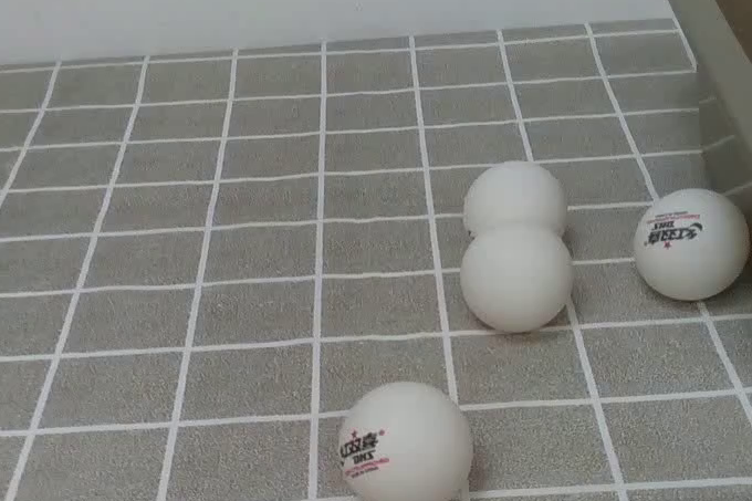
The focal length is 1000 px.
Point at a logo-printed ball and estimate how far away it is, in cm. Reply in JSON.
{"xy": [406, 447], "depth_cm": 28.1}
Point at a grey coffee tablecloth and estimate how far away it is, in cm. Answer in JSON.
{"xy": [3, 395], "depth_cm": 34.0}
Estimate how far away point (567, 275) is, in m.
0.354
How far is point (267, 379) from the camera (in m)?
0.342
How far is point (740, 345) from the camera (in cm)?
35.0
